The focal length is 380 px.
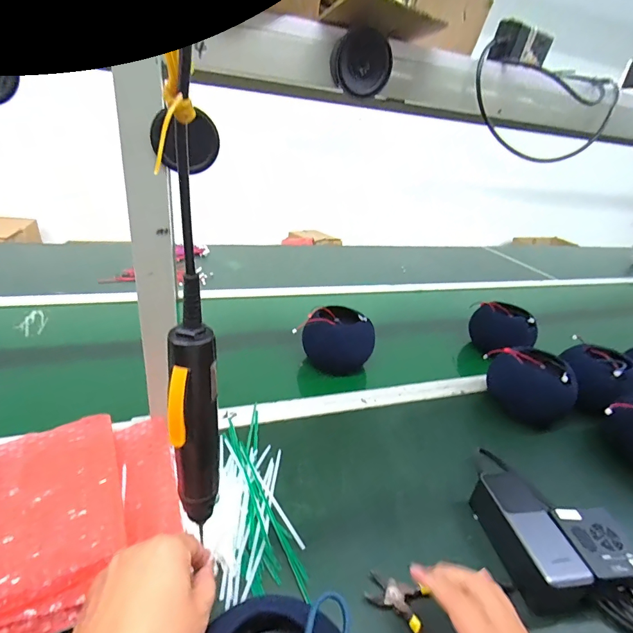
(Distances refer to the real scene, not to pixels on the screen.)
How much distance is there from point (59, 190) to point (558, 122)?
2273 mm

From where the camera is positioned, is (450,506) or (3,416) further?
(3,416)

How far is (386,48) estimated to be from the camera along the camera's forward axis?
40.4cm

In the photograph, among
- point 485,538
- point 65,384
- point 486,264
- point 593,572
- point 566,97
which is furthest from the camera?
point 486,264

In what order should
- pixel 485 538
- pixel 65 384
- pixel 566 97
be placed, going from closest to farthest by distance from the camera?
pixel 485 538
pixel 566 97
pixel 65 384

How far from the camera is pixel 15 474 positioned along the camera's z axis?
41.8cm

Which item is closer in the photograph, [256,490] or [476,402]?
[256,490]

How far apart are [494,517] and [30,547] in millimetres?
490

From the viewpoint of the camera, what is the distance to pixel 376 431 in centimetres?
58.7

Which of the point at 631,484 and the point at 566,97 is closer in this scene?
the point at 566,97

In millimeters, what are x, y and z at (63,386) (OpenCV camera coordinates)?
(-431, 120, 652)

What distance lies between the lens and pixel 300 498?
46.5 cm

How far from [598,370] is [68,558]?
772 mm

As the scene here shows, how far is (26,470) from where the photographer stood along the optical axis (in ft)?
1.39

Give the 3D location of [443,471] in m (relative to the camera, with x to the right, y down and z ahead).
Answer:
(0.173, 0.212, 0.523)

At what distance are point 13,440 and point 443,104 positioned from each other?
2.262 feet

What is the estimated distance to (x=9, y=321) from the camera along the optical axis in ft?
2.40

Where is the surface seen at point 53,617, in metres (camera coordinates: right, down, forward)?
(-0.227, 0.260, 0.331)

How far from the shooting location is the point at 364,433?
0.58m

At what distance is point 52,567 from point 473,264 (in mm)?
1558

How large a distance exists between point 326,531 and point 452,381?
0.40m

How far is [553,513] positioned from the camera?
1.428ft

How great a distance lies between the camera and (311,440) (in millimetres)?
551
